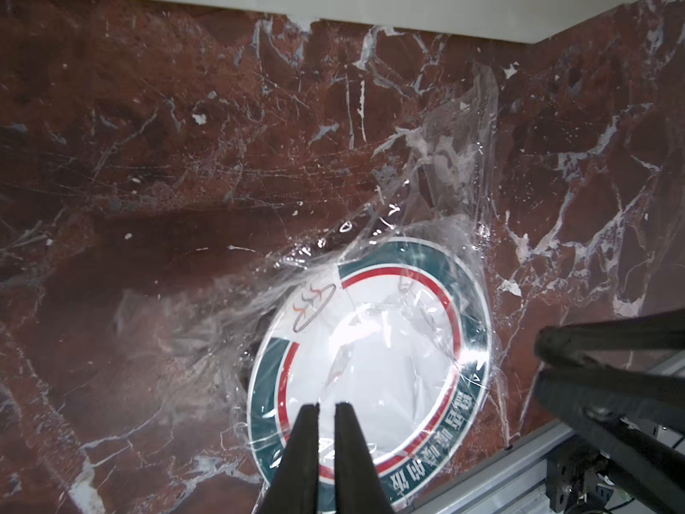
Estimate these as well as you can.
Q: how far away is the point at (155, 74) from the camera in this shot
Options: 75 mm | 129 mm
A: 129 mm
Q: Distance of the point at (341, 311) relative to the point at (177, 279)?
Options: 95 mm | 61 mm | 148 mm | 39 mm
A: 95 mm
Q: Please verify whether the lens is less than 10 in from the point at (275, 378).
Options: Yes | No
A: Yes
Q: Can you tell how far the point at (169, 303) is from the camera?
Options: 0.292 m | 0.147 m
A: 0.147 m
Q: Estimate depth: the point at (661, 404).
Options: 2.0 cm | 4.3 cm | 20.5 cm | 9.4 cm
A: 9.4 cm
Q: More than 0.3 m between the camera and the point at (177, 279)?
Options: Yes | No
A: No
